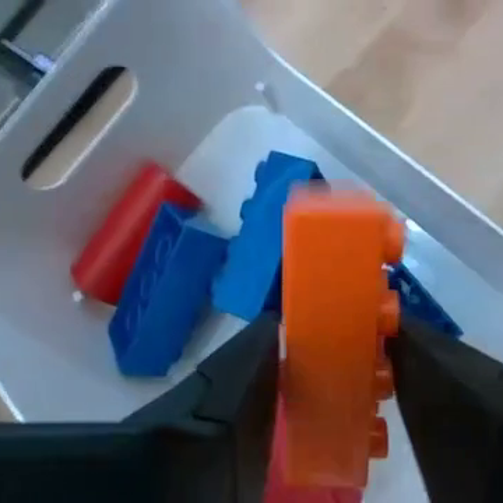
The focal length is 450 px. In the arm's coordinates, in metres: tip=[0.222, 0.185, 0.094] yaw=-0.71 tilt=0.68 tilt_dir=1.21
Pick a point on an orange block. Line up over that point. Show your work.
Orange block: pixel (331, 336)
Going straight down, the gripper lands at: (332, 334)
Gap right in the picture: about 0.003 m
Gap up in the picture: about -0.002 m
Picture right, in the arm's axes = (cos(yaw), sin(yaw)) = (cos(-0.71), sin(-0.71)) = (0.758, -0.652)
Picture up, in the arm's axes = (-sin(yaw), cos(yaw)) = (0.652, 0.758)
Move = gap right * picture right + gap up * picture up = 0.003 * (0.758, -0.652) + (-0.002) * (0.652, 0.758) = (0.001, -0.003) m
Goal = tip + move = (0.222, 0.185) + (0.001, -0.003) = (0.223, 0.182) m
Length of the move = sqrt(0.001^2 + (-0.003)^2) = 0.003 m
Lined up before moving (within 0.02 m)? 0.003 < 0.02, so yes
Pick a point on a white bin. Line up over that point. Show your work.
White bin: pixel (496, 273)
Going straight down, the gripper lands at: (332, 334)
Gap right in the picture: about 0.051 m
Gap up in the picture: about 0.030 m
Picture right, in the arm's axes = (cos(yaw), sin(yaw)) = (cos(-0.71), sin(-0.71)) = (0.758, -0.652)
Picture up, in the arm's axes = (-sin(yaw), cos(yaw)) = (0.652, 0.758)
Move = gap right * picture right + gap up * picture up = 0.051 * (0.758, -0.652) + 0.030 * (0.652, 0.758) = (0.058, -0.011) m
Goal = tip + move = (0.222, 0.185) + (0.058, -0.011) = (0.280, 0.174) m
Length of the move = sqrt(0.058^2 + (-0.011)^2) = 0.059 m
Lined up before moving (within 0.02 m)? 0.059 >= 0.02, so no
